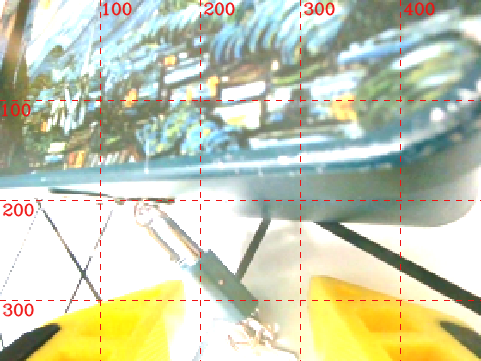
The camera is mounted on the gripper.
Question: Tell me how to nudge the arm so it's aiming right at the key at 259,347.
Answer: Roughly 0.5 centimetres right and 2.8 centimetres down.

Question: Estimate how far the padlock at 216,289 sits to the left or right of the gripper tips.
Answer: Maybe 0.9 centimetres left.

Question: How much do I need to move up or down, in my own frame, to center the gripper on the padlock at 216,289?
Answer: You need 0.3 centimetres up.

